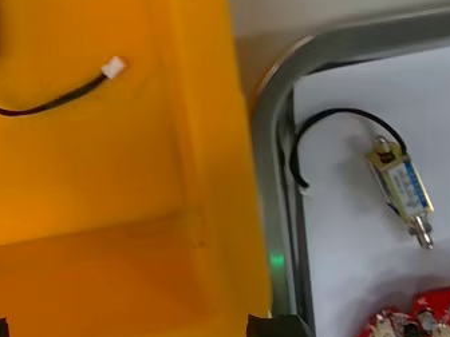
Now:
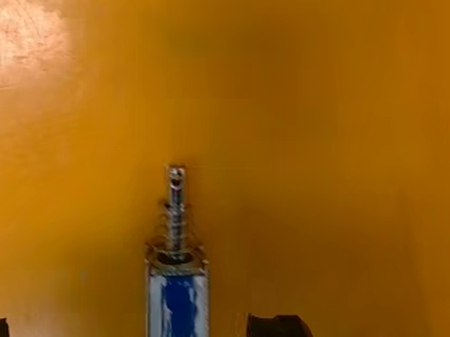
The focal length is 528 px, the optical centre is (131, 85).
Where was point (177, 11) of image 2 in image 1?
out of view
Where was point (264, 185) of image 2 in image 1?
out of view
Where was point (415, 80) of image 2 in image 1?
out of view
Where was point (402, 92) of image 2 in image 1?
out of view
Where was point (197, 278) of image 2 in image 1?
out of view
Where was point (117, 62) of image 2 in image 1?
out of view
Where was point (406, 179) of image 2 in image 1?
out of view
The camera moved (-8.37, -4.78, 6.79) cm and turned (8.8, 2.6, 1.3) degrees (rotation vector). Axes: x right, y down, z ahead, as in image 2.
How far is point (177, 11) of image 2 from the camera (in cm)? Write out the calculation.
Same point in image 1: out of view, so can't triangulate
Estimated depth ≈ 13.0 cm
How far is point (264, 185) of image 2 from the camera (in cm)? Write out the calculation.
Same point in image 1: out of view, so can't triangulate
Estimated depth ≈ 13.8 cm
